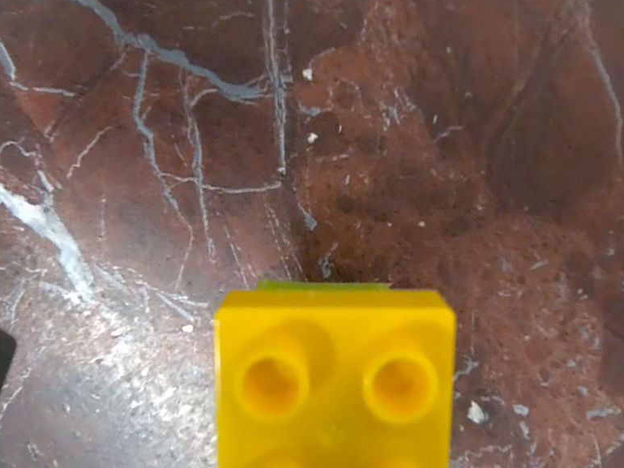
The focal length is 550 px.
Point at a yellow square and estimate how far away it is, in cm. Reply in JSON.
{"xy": [334, 368], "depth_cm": 7.4}
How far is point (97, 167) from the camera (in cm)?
15.1
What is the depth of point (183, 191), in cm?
15.1
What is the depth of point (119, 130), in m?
0.149
